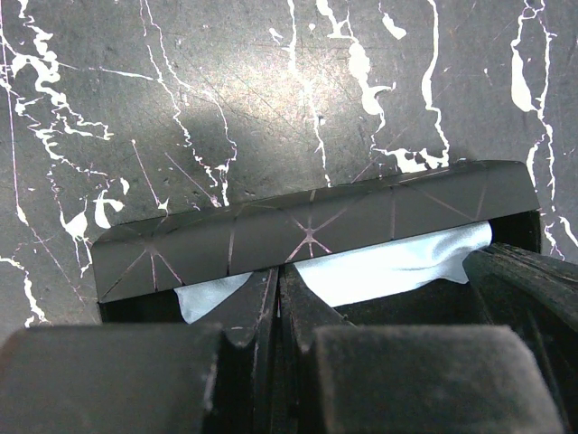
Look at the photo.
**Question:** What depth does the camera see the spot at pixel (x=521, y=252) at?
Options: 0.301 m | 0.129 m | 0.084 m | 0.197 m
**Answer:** 0.129 m

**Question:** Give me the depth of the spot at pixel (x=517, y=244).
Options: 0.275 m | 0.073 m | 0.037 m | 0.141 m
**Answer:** 0.141 m

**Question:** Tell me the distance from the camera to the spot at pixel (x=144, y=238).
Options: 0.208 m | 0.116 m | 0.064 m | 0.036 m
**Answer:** 0.116 m

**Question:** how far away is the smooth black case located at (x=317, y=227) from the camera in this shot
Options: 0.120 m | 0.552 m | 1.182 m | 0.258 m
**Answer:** 0.120 m

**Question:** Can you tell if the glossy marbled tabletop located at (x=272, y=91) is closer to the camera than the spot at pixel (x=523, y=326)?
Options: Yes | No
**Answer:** No

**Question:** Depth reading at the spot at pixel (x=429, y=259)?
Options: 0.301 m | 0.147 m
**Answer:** 0.147 m

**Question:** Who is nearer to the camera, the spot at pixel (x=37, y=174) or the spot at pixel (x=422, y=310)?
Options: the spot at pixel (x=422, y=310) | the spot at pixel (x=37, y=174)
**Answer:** the spot at pixel (x=37, y=174)

